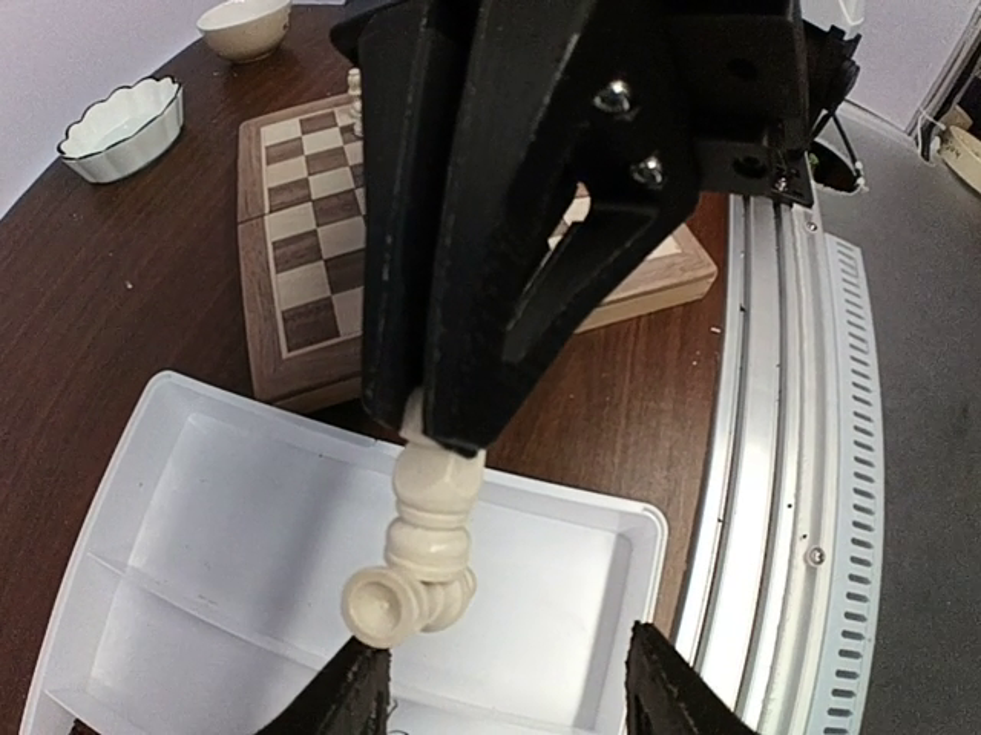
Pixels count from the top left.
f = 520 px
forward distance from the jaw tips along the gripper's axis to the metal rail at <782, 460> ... 17 centimetres
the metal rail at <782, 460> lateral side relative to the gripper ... right
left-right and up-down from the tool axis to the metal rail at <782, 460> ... right 16 centimetres and down 7 centimetres
